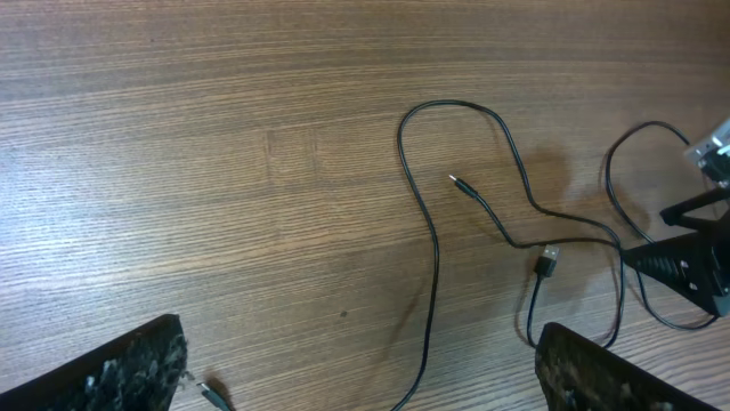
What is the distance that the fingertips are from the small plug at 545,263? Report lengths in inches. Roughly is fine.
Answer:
The fingertips are 12 in from the small plug at 545,263.
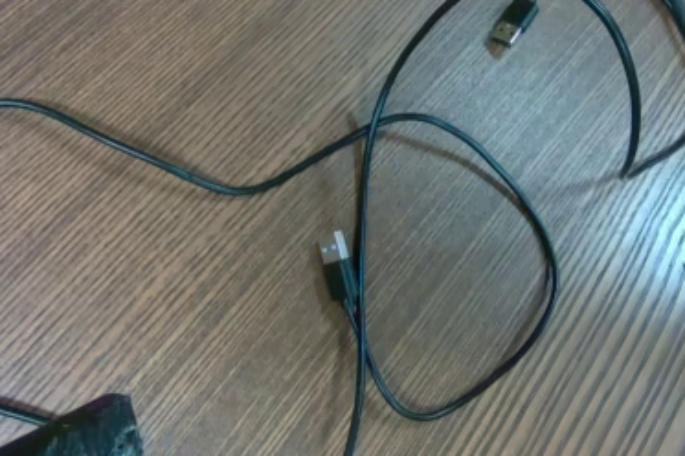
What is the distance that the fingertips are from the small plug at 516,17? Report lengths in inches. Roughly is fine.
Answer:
The fingertips are 10 in from the small plug at 516,17.
